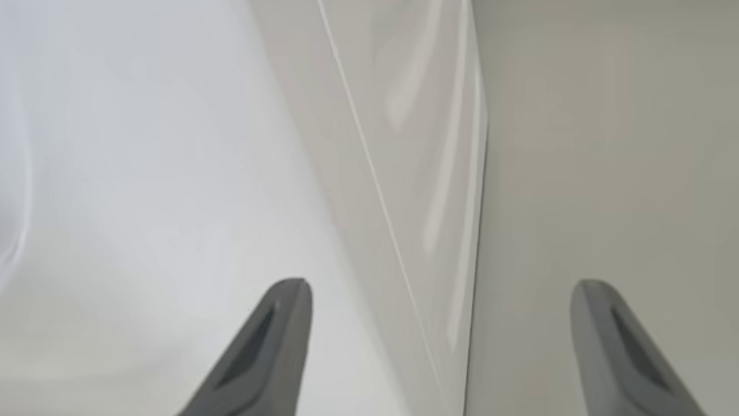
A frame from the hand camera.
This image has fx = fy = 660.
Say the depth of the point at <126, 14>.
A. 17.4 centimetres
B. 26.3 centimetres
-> A.
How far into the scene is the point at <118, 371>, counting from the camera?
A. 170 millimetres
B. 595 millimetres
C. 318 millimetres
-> C.
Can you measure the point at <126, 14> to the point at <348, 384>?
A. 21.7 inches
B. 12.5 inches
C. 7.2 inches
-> C.
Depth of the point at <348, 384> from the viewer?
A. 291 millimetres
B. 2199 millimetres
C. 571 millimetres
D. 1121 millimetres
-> A.
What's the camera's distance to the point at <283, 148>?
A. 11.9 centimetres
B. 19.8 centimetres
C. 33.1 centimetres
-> B.
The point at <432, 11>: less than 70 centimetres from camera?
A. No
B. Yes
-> B.
